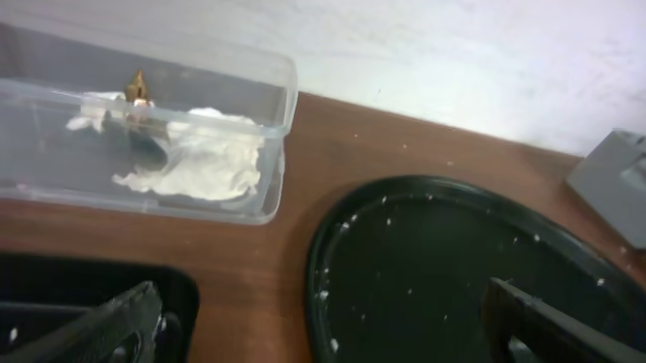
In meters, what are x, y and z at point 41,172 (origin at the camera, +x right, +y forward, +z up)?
(-0.235, 0.270, 0.008)

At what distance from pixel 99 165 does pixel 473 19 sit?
21.75 inches

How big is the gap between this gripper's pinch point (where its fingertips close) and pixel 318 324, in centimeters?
15.5

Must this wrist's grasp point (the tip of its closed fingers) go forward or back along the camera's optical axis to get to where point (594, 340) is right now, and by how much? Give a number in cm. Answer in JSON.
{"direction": "back", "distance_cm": 3.5}

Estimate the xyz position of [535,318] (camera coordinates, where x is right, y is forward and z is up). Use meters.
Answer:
(0.047, 0.072, -0.030)

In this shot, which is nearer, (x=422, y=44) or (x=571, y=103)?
(x=422, y=44)

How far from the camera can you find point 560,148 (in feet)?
2.171

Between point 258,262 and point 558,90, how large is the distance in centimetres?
62.0

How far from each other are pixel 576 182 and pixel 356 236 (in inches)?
18.17

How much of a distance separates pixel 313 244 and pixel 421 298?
105mm

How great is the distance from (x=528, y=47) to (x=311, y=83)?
0.372 meters

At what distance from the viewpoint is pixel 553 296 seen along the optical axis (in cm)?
32.6

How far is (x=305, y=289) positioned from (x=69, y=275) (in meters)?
0.153

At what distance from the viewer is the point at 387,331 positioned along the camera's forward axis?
0.251m

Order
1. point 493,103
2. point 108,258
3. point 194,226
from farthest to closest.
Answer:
1. point 493,103
2. point 194,226
3. point 108,258

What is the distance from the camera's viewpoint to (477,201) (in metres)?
0.416

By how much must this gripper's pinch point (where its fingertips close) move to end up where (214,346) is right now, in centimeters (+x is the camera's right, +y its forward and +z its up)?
(-7.2, 12.1, -7.6)

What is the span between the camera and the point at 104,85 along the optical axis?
15.92 inches

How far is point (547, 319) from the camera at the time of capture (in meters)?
0.069

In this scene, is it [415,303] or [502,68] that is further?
[502,68]

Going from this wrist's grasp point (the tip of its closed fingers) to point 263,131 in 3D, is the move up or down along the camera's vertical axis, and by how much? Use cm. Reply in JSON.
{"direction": "up", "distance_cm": 7.1}

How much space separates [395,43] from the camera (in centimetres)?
54.2

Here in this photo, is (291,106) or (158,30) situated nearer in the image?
(291,106)

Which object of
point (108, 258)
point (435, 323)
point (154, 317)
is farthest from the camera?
point (435, 323)

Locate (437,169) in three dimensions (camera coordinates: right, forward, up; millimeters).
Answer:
(165, 478, 18)

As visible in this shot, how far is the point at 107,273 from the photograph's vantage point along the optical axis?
20.1 cm

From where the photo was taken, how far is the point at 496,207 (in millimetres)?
414
